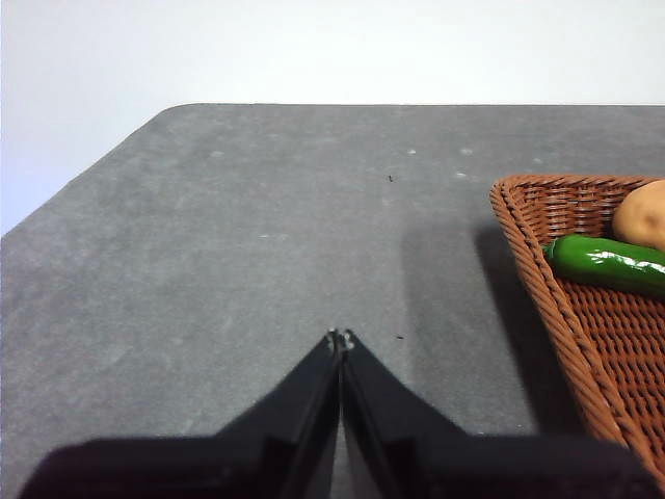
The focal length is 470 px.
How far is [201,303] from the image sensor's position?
334 mm

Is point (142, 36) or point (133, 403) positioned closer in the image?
point (133, 403)

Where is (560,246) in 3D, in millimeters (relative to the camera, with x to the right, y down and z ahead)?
(151, -2, 326)

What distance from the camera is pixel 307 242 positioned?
40.1cm

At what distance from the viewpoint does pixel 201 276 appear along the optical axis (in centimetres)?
36.1

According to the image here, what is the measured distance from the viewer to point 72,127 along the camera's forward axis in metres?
0.760

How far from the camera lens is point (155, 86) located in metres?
0.730

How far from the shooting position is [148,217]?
438mm

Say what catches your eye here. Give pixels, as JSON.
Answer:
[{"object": "basket", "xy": [582, 313]}]

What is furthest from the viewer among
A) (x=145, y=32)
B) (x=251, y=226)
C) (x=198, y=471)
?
(x=145, y=32)

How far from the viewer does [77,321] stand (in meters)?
0.319

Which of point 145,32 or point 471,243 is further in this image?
point 145,32

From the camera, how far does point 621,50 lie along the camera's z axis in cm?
68.9

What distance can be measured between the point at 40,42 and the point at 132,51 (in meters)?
0.131

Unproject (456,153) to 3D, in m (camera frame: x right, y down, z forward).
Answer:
(0.140, -0.117, 0.568)

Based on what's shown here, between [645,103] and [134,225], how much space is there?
749 mm

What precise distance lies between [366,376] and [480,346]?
0.215 metres

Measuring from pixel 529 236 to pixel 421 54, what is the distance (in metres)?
0.505
